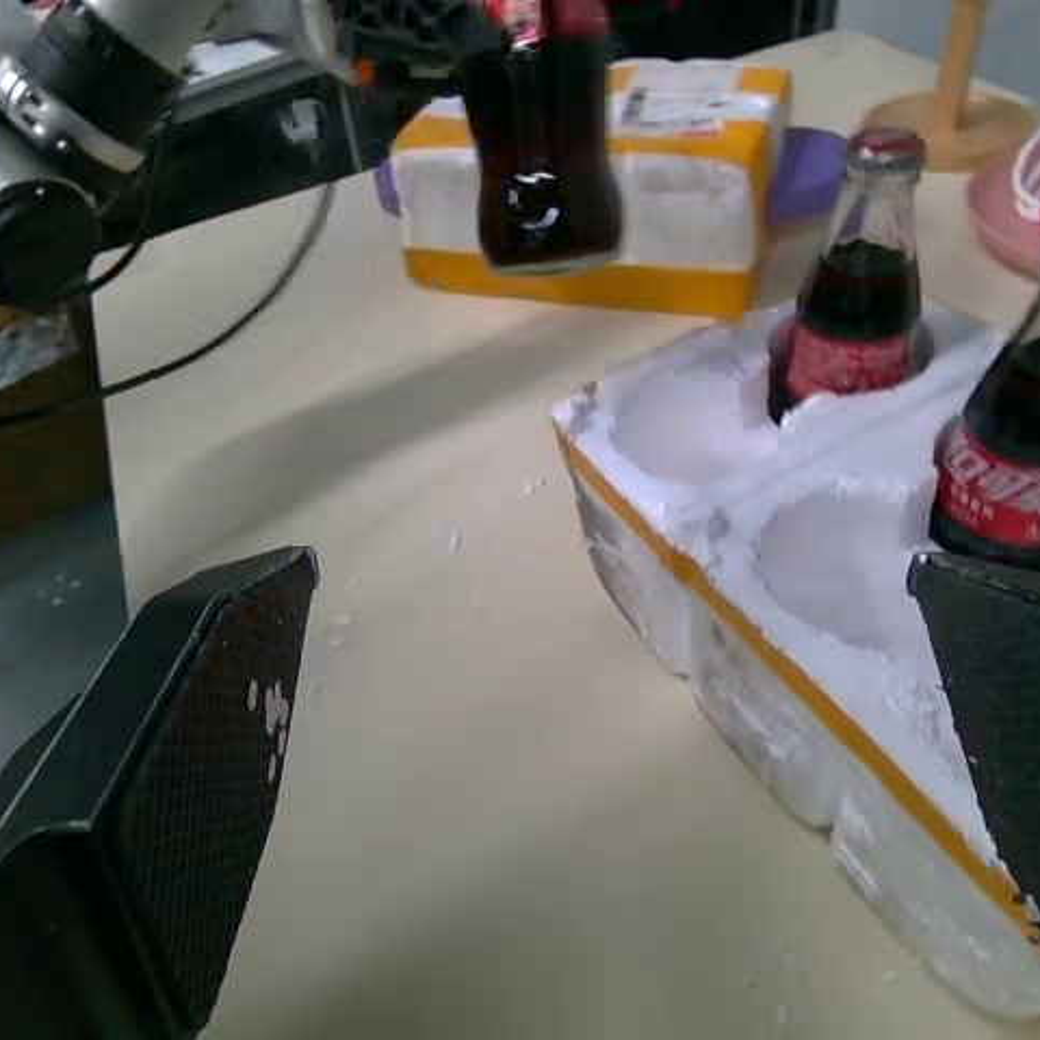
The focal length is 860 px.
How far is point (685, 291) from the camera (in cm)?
54.2
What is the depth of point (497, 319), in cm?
58.2
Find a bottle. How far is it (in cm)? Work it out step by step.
Position in the image: (850, 341)
Edges: (843, 392), (848, 145)
Apparent size = √((848 - 843)² + (392 - 145)²) = 247 px
Actual size ≈ 9.1 cm
Distance from the camera = focal length × actual size / apparent size = 860 × 9.1 / 247 = 31.7 cm
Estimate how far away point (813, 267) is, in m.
0.330
